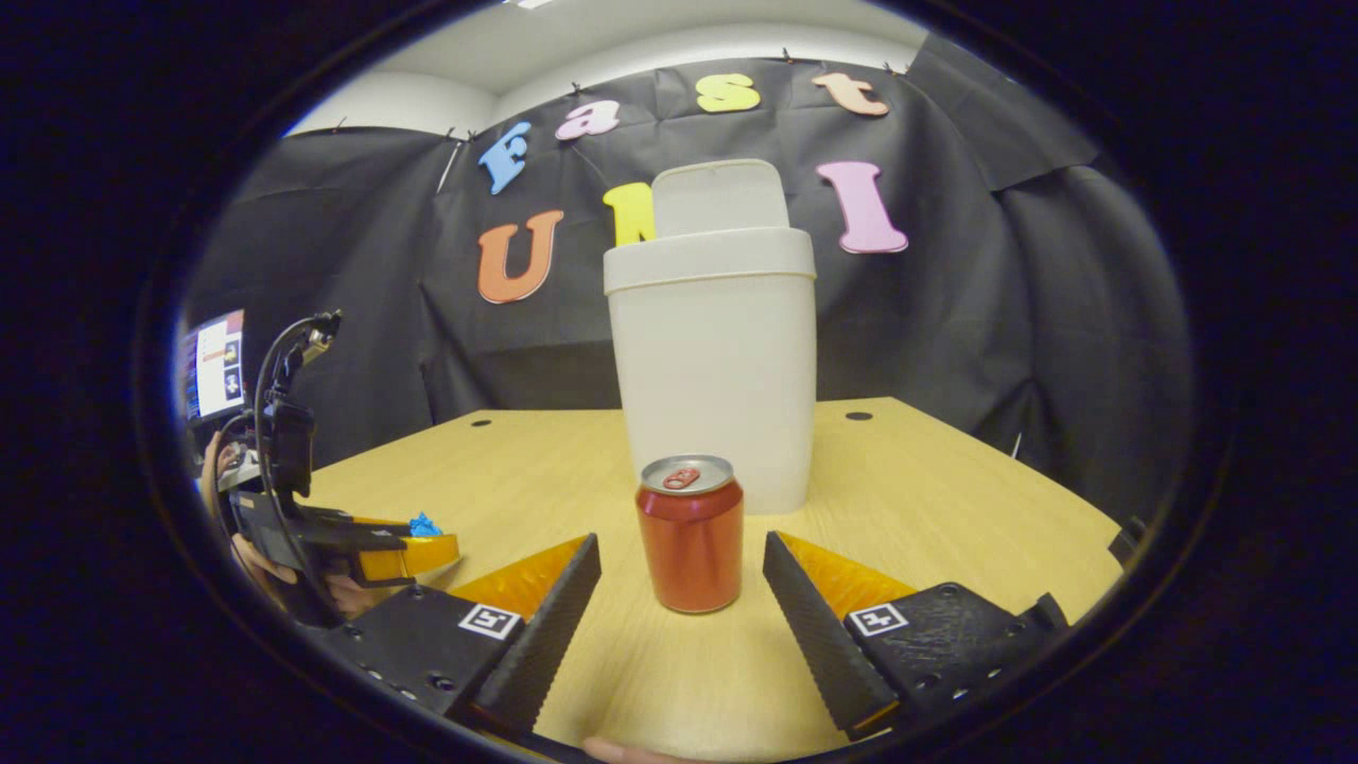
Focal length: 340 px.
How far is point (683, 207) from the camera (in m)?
0.418
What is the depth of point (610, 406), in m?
0.828
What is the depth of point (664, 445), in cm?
32.4
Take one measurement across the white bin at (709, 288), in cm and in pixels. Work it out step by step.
Real span ≈ 18.1 cm
Edge pixels: (613, 339), (815, 335)
Apparent span = √((815 - 613)² + (339 - 335)²) = 202 px
